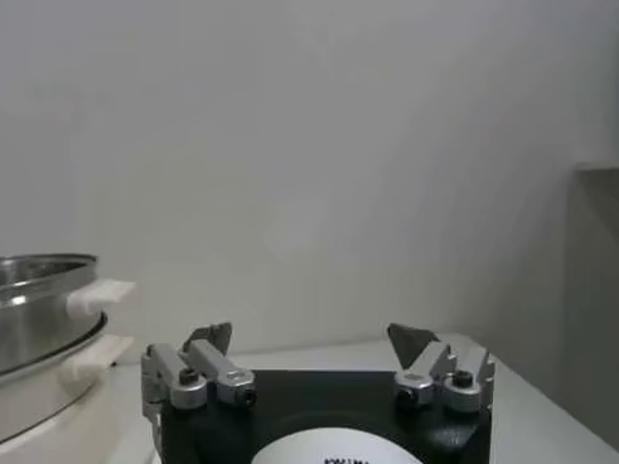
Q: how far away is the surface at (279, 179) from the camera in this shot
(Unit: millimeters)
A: 679
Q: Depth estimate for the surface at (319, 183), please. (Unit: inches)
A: 27.0
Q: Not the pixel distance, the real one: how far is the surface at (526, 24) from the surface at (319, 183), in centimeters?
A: 41.1
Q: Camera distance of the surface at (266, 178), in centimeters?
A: 67.7
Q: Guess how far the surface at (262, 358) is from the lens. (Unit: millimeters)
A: 678
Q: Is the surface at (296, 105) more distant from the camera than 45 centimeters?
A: yep
